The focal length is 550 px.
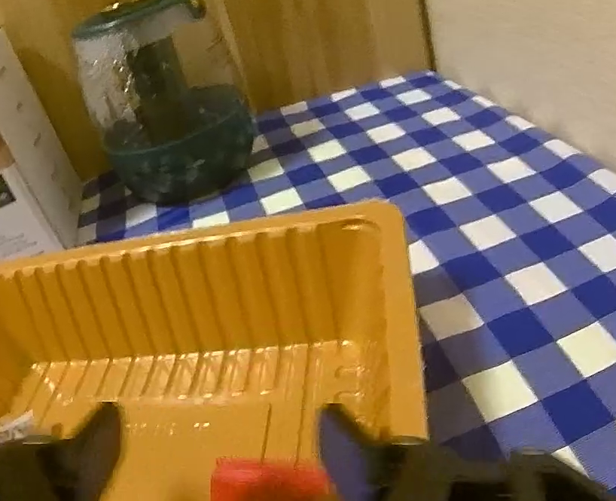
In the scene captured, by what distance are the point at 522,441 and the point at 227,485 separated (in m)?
0.129

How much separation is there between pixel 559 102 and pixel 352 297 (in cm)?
26.5

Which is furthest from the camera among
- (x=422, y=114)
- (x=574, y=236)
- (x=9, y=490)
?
(x=422, y=114)

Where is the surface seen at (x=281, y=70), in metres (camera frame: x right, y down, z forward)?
(-0.023, -0.181, 0.548)

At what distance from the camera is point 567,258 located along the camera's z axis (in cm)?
31.0

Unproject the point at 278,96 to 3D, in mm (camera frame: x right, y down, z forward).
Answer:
(-27, -156, 561)

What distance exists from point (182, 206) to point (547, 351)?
1.005 feet

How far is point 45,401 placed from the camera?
300 mm

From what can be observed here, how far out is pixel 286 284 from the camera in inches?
11.25

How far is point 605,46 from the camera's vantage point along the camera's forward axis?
0.332m

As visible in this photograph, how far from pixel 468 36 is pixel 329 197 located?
0.239 meters

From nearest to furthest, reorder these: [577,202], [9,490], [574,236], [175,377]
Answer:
[9,490]
[175,377]
[574,236]
[577,202]

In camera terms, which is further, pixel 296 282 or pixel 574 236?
pixel 574 236

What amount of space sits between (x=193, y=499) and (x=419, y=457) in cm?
17.8

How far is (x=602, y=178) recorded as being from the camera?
14.15 inches

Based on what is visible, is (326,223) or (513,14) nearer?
(326,223)

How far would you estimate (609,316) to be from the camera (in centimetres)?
26.8

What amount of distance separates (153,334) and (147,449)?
7.0 cm

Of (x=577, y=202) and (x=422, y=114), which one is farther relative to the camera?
(x=422, y=114)

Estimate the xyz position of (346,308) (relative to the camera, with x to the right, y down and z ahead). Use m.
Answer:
(0.020, 0.029, 0.287)

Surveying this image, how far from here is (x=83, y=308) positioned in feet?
1.009

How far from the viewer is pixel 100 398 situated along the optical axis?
295mm

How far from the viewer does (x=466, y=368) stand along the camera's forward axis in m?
0.265
